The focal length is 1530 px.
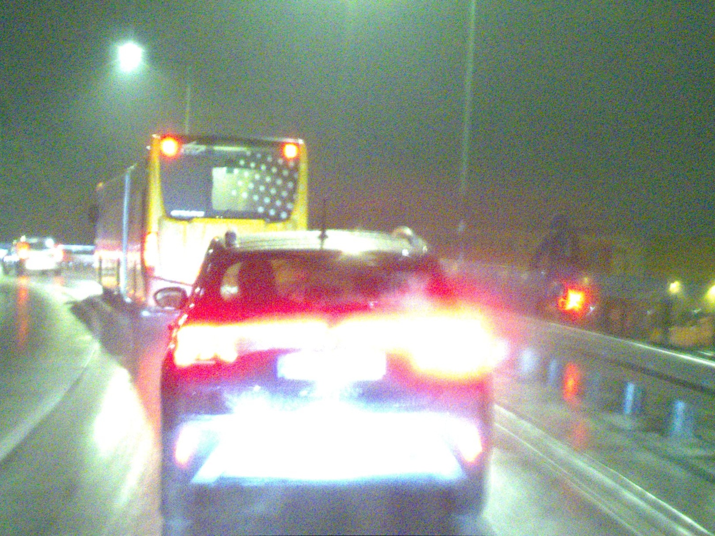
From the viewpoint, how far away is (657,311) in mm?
20757

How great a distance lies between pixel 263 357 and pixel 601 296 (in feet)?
46.1

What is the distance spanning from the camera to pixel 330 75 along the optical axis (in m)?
7.10

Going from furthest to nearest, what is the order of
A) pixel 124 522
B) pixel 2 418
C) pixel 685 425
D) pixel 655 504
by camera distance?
pixel 2 418
pixel 685 425
pixel 655 504
pixel 124 522

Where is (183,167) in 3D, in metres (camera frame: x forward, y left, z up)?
(22.95, 2.61, 1.50)

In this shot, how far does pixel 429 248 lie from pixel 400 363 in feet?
2.02

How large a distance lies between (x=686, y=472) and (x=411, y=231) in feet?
10.8

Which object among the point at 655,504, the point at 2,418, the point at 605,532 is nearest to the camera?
the point at 605,532

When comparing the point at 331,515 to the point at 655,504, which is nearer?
the point at 331,515

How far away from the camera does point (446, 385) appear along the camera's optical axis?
7082 millimetres

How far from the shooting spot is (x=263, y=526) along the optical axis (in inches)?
276

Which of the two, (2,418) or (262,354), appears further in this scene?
(2,418)

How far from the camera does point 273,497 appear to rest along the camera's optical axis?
6996mm

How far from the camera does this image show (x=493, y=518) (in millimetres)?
7122

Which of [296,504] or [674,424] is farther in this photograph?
[674,424]

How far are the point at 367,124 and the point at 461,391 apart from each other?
51.6 inches

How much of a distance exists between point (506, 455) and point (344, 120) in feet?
5.66

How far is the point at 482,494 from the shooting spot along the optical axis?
7.08m

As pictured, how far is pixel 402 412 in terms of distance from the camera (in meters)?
7.06

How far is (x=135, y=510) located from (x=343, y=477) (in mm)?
961

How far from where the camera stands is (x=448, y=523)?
23.5 ft

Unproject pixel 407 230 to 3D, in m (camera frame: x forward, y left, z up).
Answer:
(7.36, -0.24, 0.18)

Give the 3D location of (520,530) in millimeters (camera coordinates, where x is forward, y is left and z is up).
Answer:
(7318, -780, -1246)
